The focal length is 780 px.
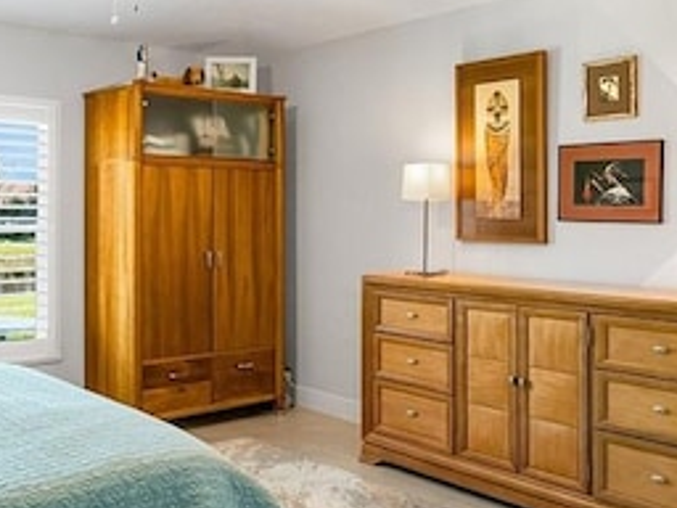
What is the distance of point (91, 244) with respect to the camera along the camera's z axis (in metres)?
4.85

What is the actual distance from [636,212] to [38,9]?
3.26 meters

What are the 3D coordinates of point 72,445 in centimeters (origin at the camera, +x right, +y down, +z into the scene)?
(-72, 52, 205)

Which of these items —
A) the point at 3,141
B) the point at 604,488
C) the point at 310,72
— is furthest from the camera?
the point at 310,72

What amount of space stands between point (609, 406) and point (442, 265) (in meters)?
1.41

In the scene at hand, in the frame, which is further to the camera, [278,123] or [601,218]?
[278,123]

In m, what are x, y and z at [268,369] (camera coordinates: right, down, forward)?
(-0.49, 0.75, 5.26)

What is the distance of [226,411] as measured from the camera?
521 centimetres

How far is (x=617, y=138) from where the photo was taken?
4.01m

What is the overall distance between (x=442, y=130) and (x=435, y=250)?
69cm

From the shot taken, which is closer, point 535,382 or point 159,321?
point 535,382

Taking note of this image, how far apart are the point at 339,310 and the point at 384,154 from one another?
1.09 m

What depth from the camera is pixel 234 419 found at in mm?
5128

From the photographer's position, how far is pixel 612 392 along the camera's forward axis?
3.48 meters

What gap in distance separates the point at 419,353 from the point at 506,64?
5.14 ft

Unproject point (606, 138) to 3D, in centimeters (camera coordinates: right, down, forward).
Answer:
(125, -57, 404)

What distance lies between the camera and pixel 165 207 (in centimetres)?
464

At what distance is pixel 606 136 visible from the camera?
4.04 m

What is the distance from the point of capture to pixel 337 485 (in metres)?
3.94

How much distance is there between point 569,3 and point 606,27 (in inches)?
9.0

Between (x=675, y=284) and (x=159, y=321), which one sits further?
(x=159, y=321)

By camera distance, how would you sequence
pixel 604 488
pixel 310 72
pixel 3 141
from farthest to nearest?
1. pixel 310 72
2. pixel 3 141
3. pixel 604 488

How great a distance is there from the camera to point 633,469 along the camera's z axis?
135 inches
